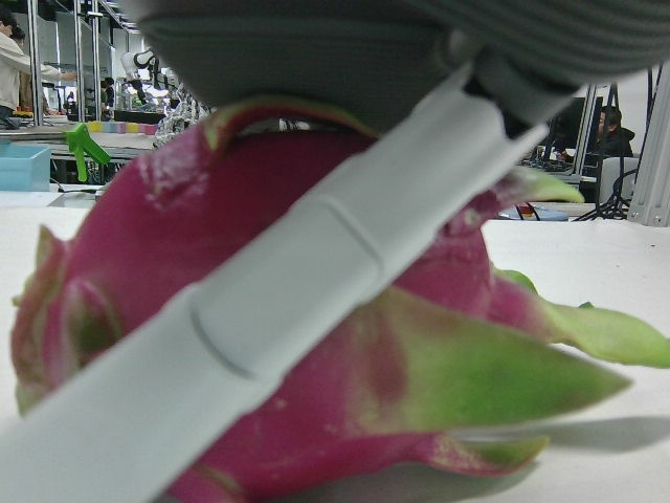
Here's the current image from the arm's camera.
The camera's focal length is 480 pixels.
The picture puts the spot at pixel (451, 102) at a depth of 76 mm.
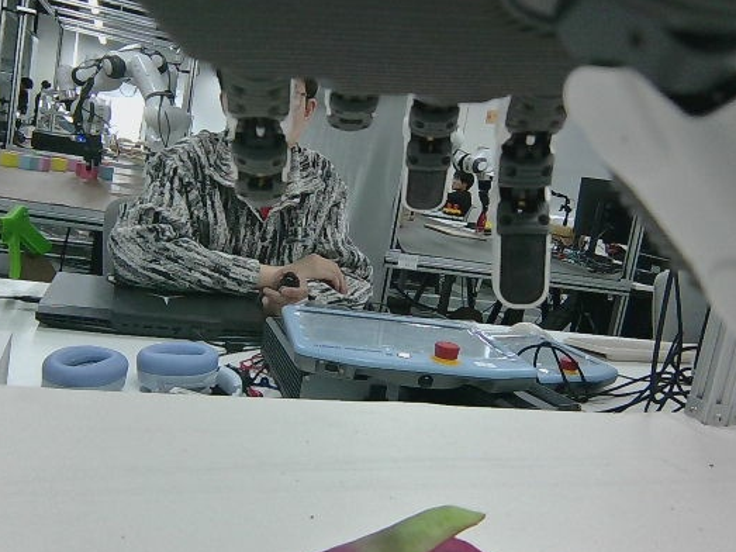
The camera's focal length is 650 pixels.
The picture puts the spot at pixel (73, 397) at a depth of 524 mm.
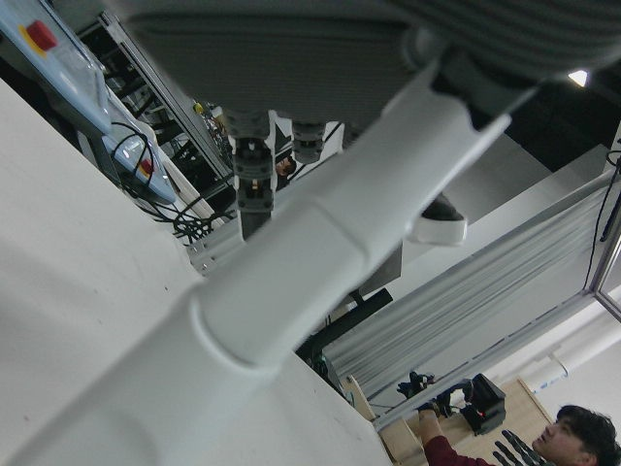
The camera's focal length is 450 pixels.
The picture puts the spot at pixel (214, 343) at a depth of 65 mm.
